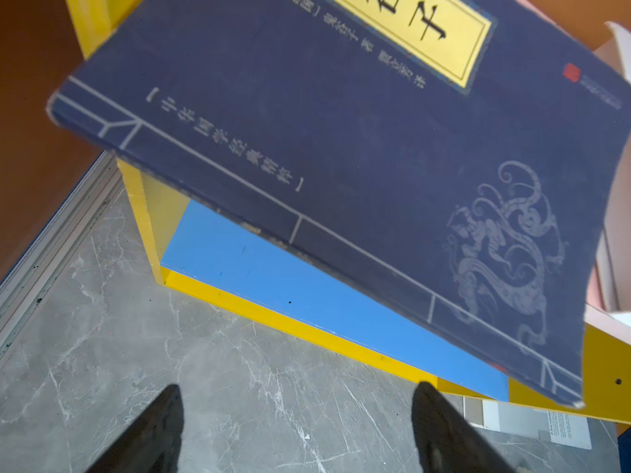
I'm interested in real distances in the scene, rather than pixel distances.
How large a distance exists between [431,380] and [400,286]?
0.547m

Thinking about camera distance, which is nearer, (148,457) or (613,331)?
(148,457)

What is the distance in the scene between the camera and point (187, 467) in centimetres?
40.0

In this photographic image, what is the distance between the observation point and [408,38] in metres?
0.116

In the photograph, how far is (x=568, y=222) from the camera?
0.129 metres

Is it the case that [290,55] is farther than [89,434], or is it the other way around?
[89,434]

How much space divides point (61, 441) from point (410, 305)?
469 millimetres

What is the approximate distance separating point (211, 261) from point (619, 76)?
336mm

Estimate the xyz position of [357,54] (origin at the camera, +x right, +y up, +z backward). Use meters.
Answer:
(0.014, 0.061, -0.108)

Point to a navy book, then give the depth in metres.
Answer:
(346, 146), 0.101 metres

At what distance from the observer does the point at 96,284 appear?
41.2cm

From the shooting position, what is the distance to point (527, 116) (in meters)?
0.129

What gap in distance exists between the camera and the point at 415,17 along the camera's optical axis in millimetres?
117

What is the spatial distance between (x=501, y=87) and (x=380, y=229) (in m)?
0.081

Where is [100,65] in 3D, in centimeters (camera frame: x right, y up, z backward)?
(-5.7, 4.2, -7.7)

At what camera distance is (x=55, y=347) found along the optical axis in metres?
0.377

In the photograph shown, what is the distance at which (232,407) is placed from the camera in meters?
0.440
